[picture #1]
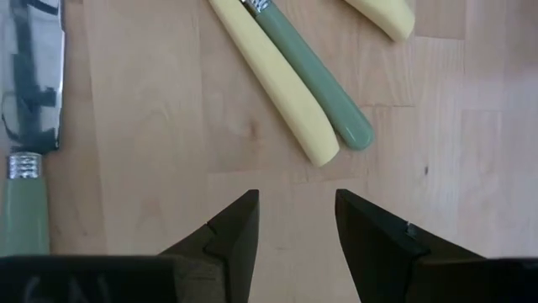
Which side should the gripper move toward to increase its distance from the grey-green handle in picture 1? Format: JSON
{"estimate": "left"}

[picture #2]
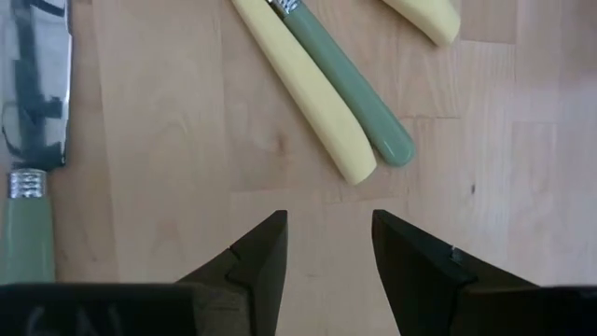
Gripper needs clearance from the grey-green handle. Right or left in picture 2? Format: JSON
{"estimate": "left"}

